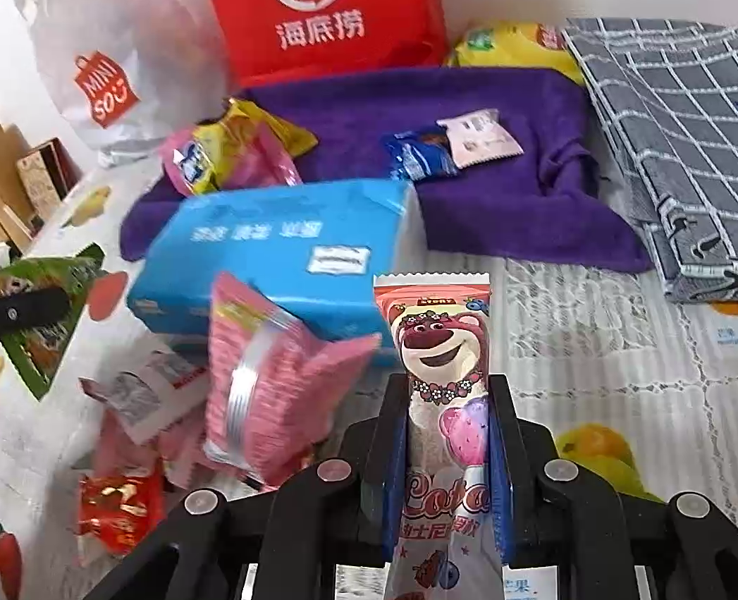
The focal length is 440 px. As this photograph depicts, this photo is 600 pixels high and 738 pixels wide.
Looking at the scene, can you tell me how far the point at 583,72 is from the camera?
27.4cm

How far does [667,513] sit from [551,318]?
0.159 m

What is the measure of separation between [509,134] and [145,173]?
394 millimetres

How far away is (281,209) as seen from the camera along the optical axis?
0.720 feet

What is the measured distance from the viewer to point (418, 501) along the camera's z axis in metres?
0.093

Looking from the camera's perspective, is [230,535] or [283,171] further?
[283,171]

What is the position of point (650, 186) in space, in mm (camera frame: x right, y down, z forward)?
(155, -63, 199)

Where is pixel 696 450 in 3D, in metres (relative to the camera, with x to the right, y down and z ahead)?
(0.141, 0.071, 0.144)

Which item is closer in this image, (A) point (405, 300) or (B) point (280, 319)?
(A) point (405, 300)

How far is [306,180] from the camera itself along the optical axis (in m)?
0.335

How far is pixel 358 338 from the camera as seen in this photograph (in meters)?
0.177

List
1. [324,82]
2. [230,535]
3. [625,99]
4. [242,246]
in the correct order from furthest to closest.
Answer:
[324,82]
[625,99]
[242,246]
[230,535]

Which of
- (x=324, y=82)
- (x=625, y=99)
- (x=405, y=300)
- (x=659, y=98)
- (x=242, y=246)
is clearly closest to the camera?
(x=405, y=300)

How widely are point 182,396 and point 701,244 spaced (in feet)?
0.908

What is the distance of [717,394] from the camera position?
155 mm

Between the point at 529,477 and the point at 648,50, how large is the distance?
41.8cm

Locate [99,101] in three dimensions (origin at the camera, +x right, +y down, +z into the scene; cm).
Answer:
(-34.2, -22.9, 41.6)

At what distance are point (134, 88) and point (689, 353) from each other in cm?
54.9

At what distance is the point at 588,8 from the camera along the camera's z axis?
1.206ft

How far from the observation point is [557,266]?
0.752 ft

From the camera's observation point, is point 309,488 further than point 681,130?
No

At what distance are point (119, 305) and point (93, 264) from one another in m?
0.103

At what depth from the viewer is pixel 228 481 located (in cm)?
19.5
